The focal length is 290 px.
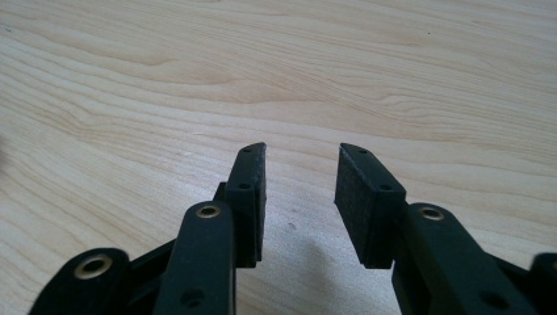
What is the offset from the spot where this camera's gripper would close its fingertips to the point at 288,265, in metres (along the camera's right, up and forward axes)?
(-0.005, -0.039, 0.007)

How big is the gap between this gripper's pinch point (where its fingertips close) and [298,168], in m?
0.037

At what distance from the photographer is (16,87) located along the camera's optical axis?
0.596ft

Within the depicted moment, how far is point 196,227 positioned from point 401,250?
0.050m

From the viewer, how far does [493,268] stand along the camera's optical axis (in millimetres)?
52

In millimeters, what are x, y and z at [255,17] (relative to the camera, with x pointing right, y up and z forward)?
(-19, 120, 244)

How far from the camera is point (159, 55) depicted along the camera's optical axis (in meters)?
0.206

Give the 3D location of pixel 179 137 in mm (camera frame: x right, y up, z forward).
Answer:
(-55, 11, 160)

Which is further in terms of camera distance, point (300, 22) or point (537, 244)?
point (300, 22)

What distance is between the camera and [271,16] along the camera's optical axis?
0.808 feet

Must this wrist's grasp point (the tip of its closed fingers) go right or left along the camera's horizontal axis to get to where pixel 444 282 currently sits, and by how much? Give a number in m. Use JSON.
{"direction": "right", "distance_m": 0.020}

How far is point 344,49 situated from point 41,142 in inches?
8.13

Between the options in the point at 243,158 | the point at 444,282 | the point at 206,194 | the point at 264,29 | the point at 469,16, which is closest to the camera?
the point at 444,282

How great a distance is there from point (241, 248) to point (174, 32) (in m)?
0.207

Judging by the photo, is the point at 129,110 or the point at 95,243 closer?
the point at 95,243

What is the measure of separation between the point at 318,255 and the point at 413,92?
13.3 centimetres

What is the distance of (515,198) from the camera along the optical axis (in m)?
0.145

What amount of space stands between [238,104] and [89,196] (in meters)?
0.093

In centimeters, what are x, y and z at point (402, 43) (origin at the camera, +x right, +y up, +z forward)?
(10.0, 9.1, 22.9)

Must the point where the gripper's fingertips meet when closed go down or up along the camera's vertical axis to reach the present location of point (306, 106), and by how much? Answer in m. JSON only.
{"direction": "up", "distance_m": 0.038}

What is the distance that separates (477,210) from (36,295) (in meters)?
0.196

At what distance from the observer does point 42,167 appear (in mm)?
145

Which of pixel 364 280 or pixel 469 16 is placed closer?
pixel 364 280

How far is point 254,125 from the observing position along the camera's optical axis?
0.167 m

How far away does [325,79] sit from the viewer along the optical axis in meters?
0.196

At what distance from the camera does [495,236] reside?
0.132 m

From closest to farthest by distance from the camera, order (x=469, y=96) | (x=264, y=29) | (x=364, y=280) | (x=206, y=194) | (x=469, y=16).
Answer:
(x=364, y=280) < (x=206, y=194) < (x=469, y=96) < (x=264, y=29) < (x=469, y=16)
